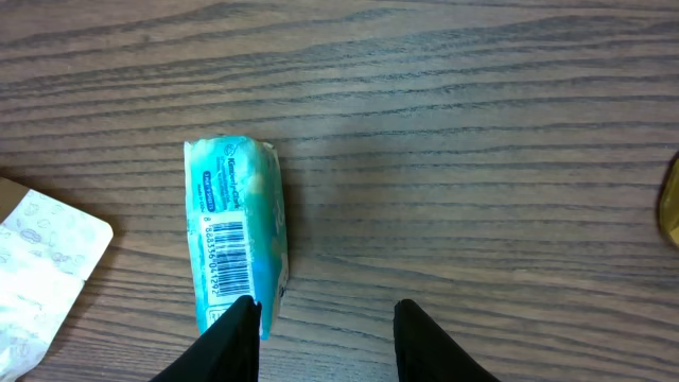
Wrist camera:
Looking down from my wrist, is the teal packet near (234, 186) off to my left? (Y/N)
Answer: Y.
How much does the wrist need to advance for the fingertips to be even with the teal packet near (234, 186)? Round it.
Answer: 4cm.
